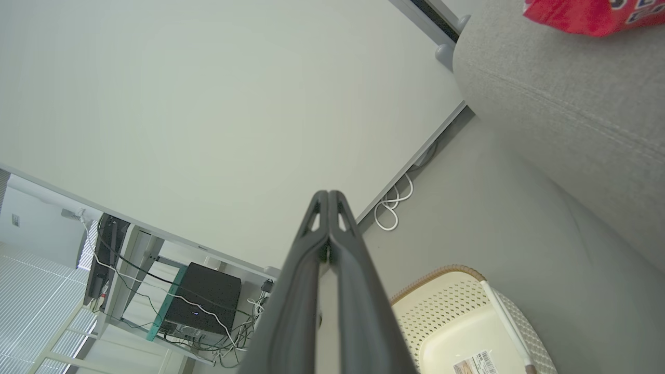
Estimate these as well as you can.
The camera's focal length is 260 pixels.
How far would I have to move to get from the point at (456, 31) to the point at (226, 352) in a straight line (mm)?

2134 millimeters

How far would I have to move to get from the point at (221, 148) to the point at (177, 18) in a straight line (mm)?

327 millimeters

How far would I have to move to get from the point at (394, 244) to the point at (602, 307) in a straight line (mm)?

505 millimeters

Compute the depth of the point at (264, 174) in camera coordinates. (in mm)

802 millimeters

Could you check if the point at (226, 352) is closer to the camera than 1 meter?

no

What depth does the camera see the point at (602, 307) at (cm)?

35.5 centimeters

